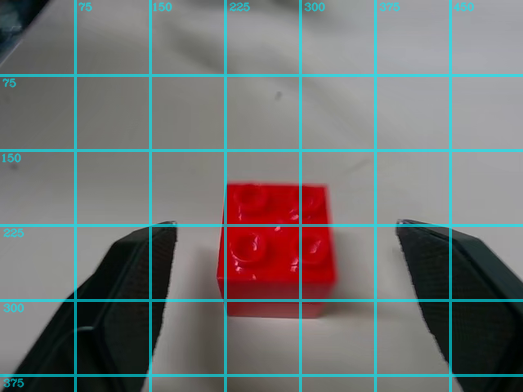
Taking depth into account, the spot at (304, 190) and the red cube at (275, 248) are 0.021 meters apart.
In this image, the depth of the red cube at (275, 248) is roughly 0.096 meters.
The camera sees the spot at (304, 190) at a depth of 0.104 meters.
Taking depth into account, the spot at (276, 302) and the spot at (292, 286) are 0.014 meters apart.
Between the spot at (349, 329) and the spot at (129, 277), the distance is 0.082 meters.
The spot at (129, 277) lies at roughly 0.067 meters from the camera.
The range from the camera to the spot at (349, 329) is 0.114 meters.
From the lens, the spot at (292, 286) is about 0.095 meters away.
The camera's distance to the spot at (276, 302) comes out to 0.106 meters.
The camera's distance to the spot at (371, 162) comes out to 0.161 meters.
